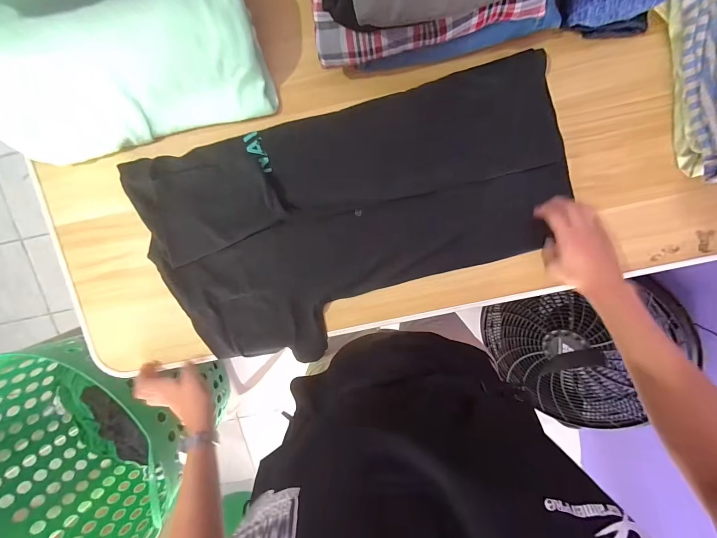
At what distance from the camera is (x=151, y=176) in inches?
16.67

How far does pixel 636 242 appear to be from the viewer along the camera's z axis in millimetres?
470

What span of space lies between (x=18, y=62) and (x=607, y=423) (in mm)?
1291

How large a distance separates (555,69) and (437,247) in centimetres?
28.4

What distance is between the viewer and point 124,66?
361 millimetres

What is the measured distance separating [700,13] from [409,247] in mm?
439

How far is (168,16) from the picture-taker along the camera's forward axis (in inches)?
13.35

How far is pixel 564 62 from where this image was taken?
43.1 cm

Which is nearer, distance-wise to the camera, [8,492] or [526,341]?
[8,492]

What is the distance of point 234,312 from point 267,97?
29.6 cm

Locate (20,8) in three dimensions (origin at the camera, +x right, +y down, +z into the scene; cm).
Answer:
(-35.7, -27.5, 33.9)

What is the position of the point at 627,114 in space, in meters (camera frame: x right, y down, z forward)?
(0.376, -0.217, 0.449)

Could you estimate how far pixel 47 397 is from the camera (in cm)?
74.6

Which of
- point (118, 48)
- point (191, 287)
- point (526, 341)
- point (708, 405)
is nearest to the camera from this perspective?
point (708, 405)

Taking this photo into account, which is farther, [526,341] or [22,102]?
[526,341]

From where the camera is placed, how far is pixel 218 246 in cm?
45.1

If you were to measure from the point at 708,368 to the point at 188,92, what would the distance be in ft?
3.727

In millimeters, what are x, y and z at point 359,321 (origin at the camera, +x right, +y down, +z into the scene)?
(2, 86, 532)

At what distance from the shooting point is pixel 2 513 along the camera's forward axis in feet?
2.031

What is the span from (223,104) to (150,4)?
0.367ft

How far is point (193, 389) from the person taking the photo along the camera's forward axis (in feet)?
1.449

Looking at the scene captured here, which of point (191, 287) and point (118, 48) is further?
point (191, 287)

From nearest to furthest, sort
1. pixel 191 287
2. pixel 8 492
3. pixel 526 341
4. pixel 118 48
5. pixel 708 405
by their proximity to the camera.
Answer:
pixel 708 405 → pixel 118 48 → pixel 191 287 → pixel 8 492 → pixel 526 341
